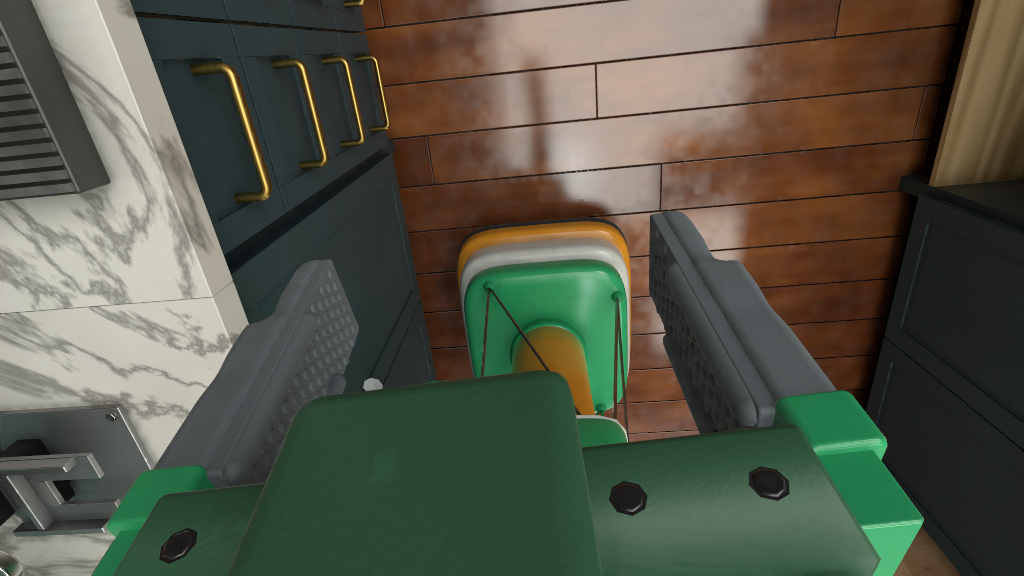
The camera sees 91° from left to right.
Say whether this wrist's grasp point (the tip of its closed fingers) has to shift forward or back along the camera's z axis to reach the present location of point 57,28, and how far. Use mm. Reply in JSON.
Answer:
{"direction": "forward", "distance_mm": 248}

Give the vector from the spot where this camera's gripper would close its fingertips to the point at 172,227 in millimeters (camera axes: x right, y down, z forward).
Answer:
(-313, -53, 318)

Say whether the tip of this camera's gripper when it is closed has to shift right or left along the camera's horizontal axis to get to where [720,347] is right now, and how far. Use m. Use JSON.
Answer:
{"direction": "right", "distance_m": 0.046}

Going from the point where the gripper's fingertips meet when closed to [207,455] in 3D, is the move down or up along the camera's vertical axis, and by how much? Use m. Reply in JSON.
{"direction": "down", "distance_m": 0.035}

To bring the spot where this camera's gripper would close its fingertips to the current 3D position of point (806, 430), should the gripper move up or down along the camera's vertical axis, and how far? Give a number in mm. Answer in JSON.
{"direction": "down", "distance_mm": 26}

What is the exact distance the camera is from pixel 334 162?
0.880m

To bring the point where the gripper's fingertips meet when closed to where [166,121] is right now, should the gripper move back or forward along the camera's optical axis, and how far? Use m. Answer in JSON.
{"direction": "forward", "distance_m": 0.304}

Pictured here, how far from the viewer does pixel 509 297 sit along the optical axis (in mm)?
1167

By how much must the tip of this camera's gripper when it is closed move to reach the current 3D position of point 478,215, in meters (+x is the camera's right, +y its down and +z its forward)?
(-0.087, -0.195, 1.239)

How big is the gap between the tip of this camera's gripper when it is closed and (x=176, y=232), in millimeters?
449

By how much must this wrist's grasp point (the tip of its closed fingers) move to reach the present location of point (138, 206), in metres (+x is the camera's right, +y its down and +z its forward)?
(-0.340, -0.071, 0.311)

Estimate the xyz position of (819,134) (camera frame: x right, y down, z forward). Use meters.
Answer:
(0.772, -0.386, 1.275)

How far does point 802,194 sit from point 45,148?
1481 millimetres

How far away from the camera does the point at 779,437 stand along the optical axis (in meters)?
0.069

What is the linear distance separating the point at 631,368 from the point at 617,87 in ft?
2.725

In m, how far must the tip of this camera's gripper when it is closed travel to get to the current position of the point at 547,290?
1.001

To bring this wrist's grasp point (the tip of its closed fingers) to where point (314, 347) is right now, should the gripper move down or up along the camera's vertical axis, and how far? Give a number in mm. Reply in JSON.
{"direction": "down", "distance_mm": 20}

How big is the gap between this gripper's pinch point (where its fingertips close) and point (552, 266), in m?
0.999

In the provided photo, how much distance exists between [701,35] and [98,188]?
3.956ft

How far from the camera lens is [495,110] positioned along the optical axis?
127.7 cm
